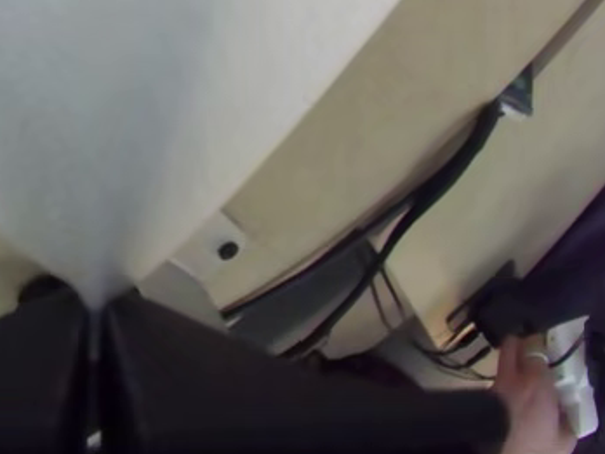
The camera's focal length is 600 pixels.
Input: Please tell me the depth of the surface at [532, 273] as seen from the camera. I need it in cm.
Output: Around 60.4 cm.
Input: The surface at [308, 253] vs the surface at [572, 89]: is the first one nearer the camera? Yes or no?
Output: yes
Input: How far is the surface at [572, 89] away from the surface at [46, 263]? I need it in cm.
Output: Roughly 30.1 cm.
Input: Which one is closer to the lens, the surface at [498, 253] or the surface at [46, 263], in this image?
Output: The surface at [46, 263].
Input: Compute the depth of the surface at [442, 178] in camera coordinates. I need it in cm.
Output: Estimated at 26.0 cm.
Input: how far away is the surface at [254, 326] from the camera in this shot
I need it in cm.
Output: I'd estimate 27.4 cm.
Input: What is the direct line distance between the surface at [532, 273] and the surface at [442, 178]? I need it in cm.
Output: Looks like 39.8 cm.
